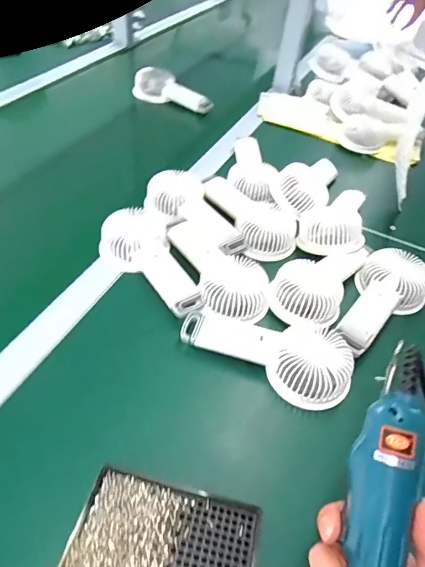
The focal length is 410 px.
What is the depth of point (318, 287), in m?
0.497
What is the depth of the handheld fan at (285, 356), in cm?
44.3
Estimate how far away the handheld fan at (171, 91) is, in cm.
86.3
